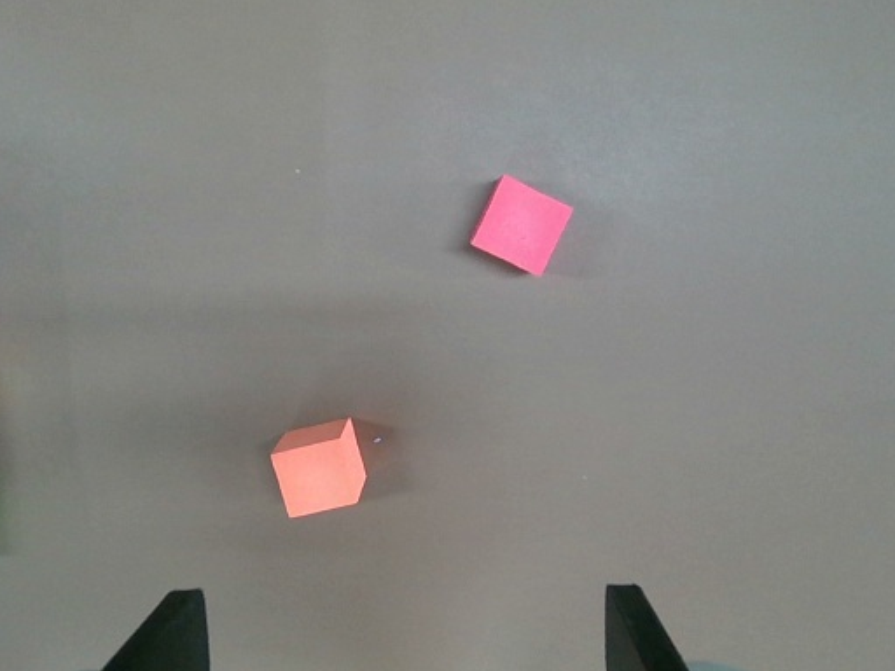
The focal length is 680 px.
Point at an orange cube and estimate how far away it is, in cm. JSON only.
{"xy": [319, 469], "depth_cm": 56.6}
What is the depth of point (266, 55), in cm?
55.9
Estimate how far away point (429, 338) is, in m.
0.61
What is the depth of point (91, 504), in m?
0.64
